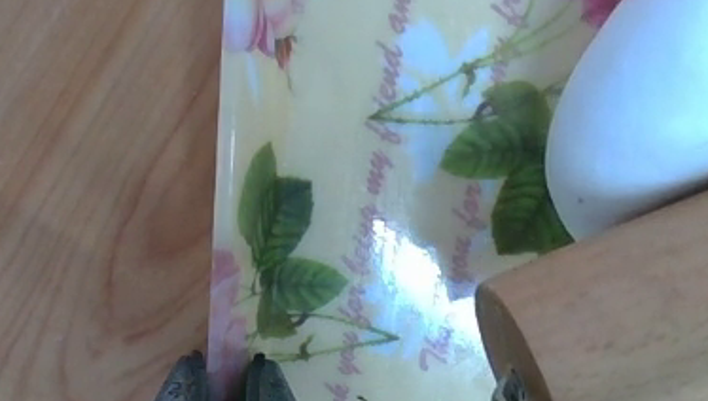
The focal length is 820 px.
1. Camera-to-spot at [212, 65] range?
About 13.4 centimetres.
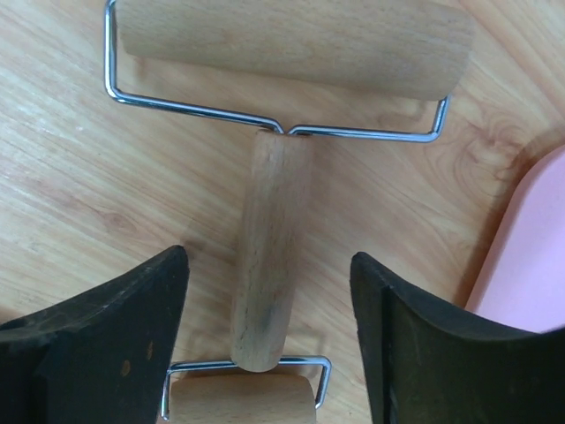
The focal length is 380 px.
2. Camera-to-spot at [276, 34] range?
About 10.8 centimetres.
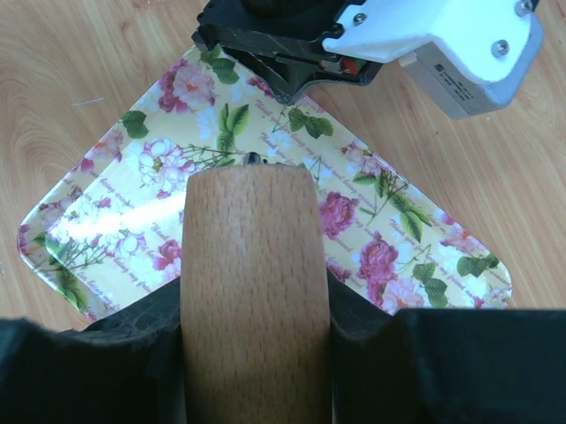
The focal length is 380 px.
3. Camera-to-spot at [253, 377] range?
About 7.8 centimetres.
